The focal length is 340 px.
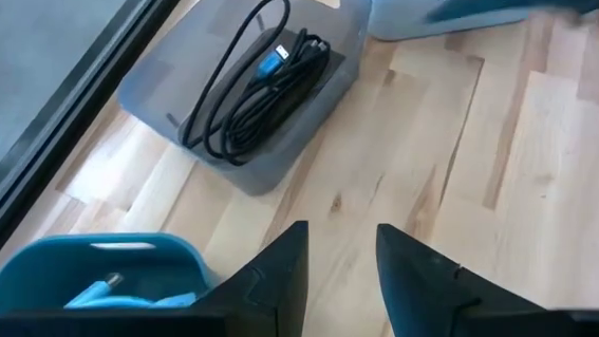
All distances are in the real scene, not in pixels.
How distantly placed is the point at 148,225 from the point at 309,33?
25.6 cm

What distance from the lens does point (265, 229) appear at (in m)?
0.30

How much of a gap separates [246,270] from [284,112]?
0.918 ft

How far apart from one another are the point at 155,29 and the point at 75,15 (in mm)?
1855

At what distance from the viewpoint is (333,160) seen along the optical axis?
0.32 m

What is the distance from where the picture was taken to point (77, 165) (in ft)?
1.18

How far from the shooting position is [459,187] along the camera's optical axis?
0.29m

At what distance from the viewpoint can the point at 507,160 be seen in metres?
0.30

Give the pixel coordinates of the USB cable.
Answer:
[250, 85]

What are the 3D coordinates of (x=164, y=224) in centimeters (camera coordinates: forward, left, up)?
(32.0, 12.5, -5.2)

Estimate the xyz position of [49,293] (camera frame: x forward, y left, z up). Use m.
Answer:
(0.254, 0.185, -0.092)

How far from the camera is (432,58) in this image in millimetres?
353

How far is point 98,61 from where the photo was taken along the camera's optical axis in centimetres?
39.3

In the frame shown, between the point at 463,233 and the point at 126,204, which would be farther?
the point at 126,204

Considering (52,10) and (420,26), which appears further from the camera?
(52,10)

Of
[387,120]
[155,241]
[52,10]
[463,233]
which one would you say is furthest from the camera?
[52,10]

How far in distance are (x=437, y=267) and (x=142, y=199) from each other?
12.51 inches

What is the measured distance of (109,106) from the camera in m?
0.38
